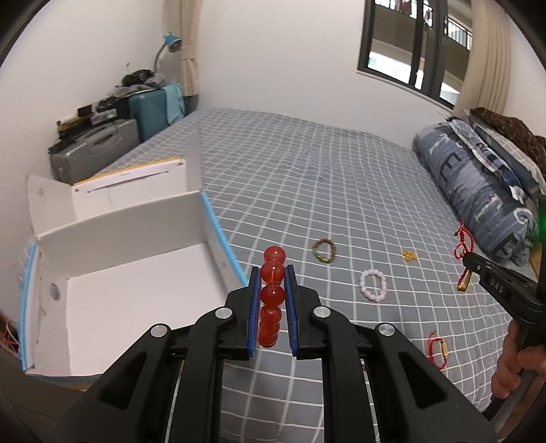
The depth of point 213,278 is 34 centimeters.
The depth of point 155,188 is 48 centimeters.
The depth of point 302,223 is 49 centimeters.
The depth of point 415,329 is 28 centimeters.
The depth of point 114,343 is 21 centimeters.
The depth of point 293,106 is 110 centimeters.
